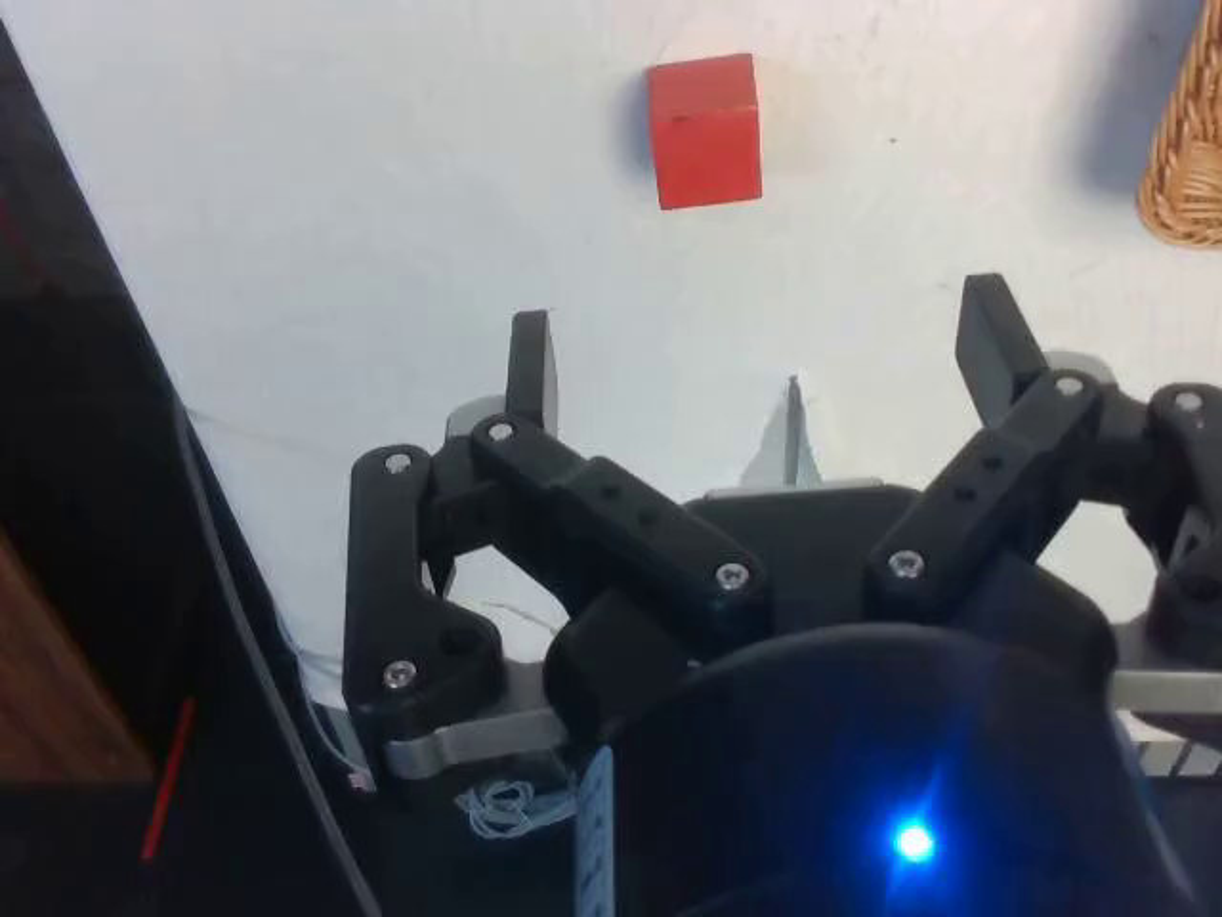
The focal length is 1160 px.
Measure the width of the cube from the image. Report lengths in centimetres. 5.0
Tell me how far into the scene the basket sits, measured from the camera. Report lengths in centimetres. 53.4
